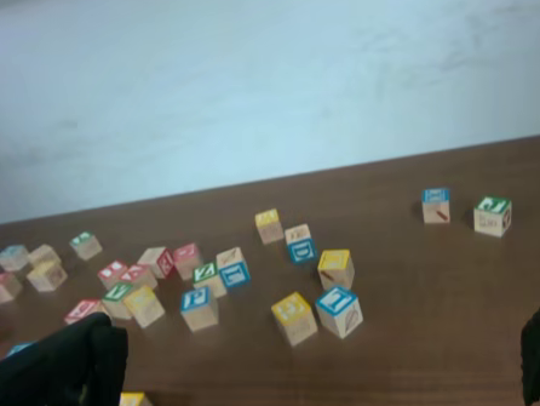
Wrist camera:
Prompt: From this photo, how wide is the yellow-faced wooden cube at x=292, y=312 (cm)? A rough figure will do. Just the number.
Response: 3

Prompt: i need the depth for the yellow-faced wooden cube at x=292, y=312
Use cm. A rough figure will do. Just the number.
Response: 37

